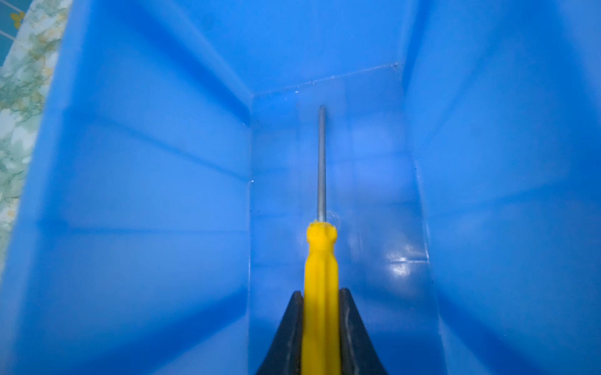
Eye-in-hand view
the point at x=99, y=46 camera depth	3.1 in.
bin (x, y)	x=145, y=195
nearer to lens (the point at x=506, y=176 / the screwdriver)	The point at x=506, y=176.
